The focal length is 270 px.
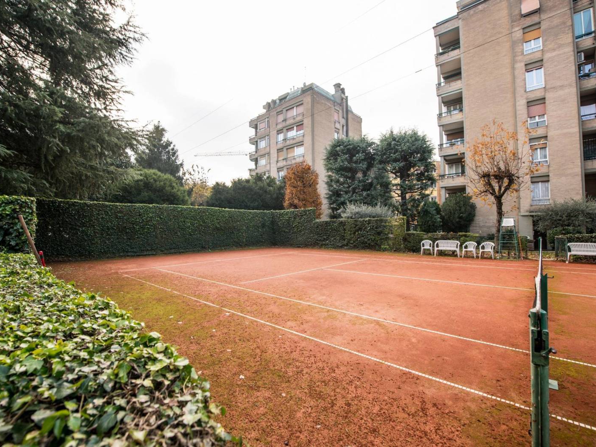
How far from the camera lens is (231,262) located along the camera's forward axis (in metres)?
12.4

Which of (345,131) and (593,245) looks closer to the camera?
(593,245)

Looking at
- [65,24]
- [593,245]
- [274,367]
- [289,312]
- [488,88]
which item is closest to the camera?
[274,367]

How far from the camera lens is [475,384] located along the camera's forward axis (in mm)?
2919

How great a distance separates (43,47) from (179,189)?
13.5 metres

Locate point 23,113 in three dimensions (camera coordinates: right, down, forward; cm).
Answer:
(-905, -364, 836)

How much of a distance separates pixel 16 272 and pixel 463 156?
28030mm

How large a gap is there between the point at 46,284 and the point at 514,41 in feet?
102

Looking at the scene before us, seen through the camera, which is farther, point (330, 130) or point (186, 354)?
point (330, 130)

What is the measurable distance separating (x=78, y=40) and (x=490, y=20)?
28.7 metres

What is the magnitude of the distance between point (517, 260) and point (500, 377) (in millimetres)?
13355

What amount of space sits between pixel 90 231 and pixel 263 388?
1418 cm

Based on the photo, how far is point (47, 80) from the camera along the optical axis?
9002 millimetres

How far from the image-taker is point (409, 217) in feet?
76.0

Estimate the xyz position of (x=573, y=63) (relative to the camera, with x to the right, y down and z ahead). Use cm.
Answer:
(1948, -1140, 2028)

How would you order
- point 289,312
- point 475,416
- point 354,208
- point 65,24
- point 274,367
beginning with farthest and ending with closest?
1. point 354,208
2. point 65,24
3. point 289,312
4. point 274,367
5. point 475,416

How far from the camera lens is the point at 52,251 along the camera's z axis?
11484 mm

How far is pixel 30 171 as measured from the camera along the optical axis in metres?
9.94

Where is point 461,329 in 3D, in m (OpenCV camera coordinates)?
(2.57, 1.67, 4.40)

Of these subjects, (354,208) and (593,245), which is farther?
(354,208)

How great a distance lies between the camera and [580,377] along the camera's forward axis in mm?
3110

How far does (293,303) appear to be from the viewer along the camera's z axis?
18.5 ft

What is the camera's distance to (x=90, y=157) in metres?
10.5
